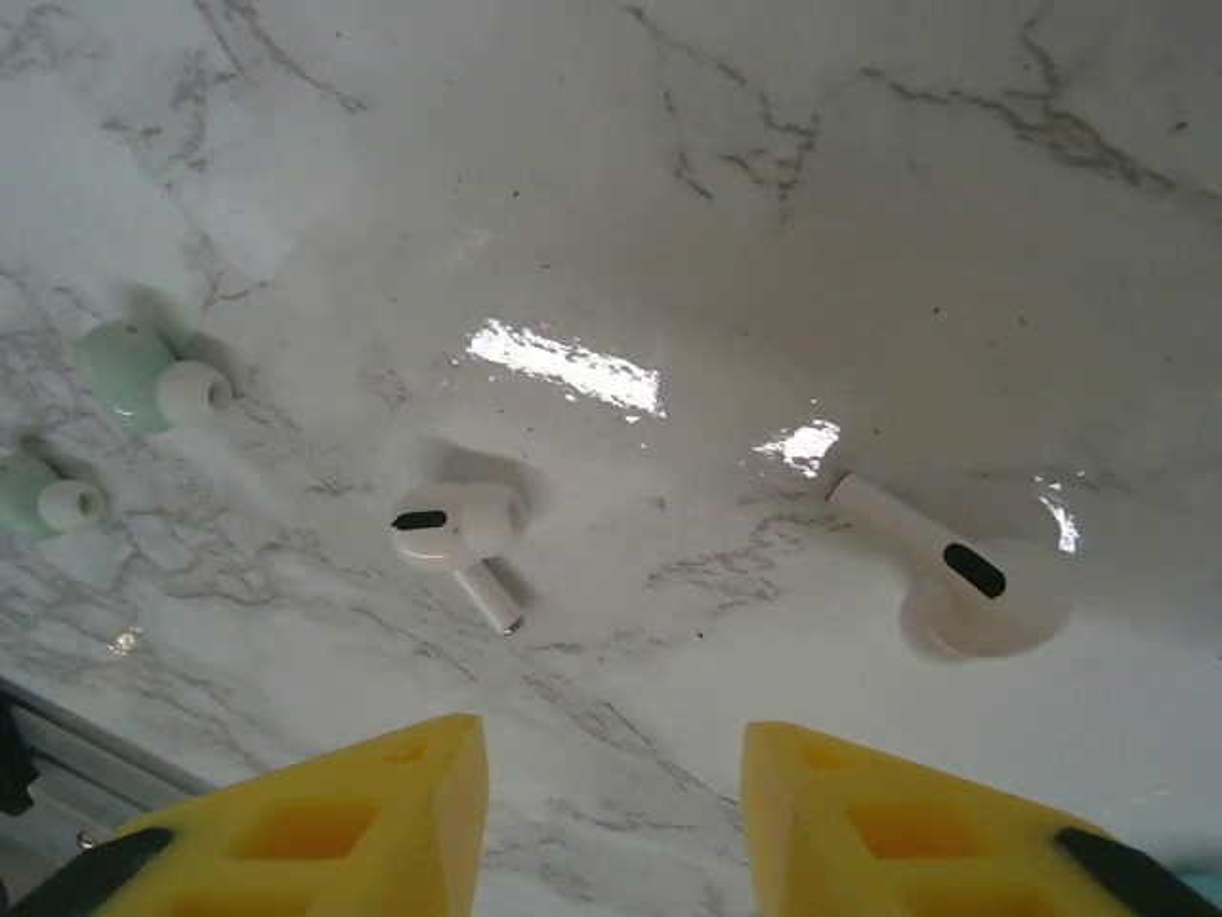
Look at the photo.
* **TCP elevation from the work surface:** 38 mm
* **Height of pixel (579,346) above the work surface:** 0 mm
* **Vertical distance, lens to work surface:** 97 mm
